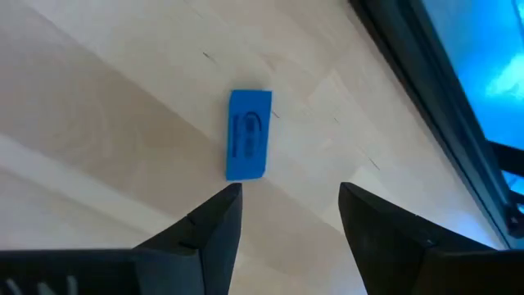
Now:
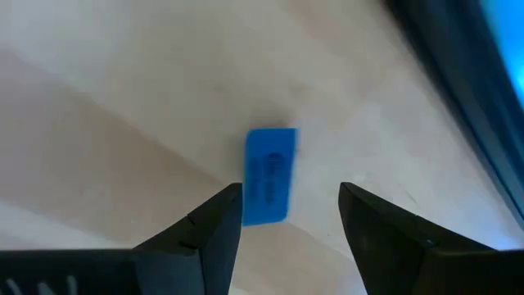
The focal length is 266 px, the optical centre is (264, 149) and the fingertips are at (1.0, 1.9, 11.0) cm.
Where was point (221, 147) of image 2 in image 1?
[207, 104]
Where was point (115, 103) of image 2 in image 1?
[118, 62]
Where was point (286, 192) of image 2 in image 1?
[265, 150]
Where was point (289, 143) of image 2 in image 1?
[266, 105]
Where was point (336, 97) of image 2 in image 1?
[305, 68]
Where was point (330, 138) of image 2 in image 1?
[300, 103]
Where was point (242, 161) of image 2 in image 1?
[226, 118]
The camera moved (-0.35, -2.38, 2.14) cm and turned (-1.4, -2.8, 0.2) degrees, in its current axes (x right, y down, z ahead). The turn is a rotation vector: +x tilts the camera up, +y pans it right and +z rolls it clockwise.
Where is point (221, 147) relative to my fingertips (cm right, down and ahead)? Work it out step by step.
In image 1: (207, 104)
Lens distortion: small
With the camera's turn undone = (207, 104) rotated by (1.4, 2.8, -0.2) degrees = (220, 98)
Parallax in y = 98 - 147 = -49 px
Pixels from centre = 98 - 149 = -51 px
Depth = (focal length * move down - pixels from centre * move ahead) / parallax = (266 * (-2.38) - (-51) * 2.14) / (-49) = (-633.08 - (-109.14)) / (-49) = -523.94 / (-49) = 10.7 cm
Right of the camera = (x - centre x) * depth / focal length = (221 - 264) * 10.7 / 266 = -1.7 cm
Down from the camera = (y - centre y) * depth / focal length = (147 - 149) * 10.7 / 266 = -0.1 cm
From the fingertips = (right, down, depth) - fingertips = (-1.7, -0.1, 10.7) - (1.0, 1.9, 11.0) = (-2.7, -2.0, -0.3) cm
Between the fingers? no
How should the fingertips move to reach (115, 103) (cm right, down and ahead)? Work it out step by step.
In image 1: (118, 62)
Lens distortion: small
With the camera's turn undone = (118, 62) rotated by (1.4, 2.8, -0.2) degrees = (133, 58)
Parallax in y = 58 - 103 = -45 px
Pixels from centre = 58 - 149 = -91 px
Depth = (focal length * move down - pixels from centre * move ahead) / parallax = (266 * (-2.38) - (-91) * 2.14) / (-45) = (-633.08 - (-194.74)) / (-45) = -438.34 / (-45) = 9.7 cm
Right of the camera = (x - centre x) * depth / focal length = (115 - 264) * 9.7 / 266 = -5.4 cm
Down from the camera = (y - centre y) * depth / focal length = (103 - 149) * 9.7 / 266 = -1.7 cm
From the fingertips = (right, down, depth) - fingertips = (-5.4, -1.7, 9.7) - (1.0, 1.9, 11.0) = (-6.4, -3.6, -1.3) cm
Between the fingers? no
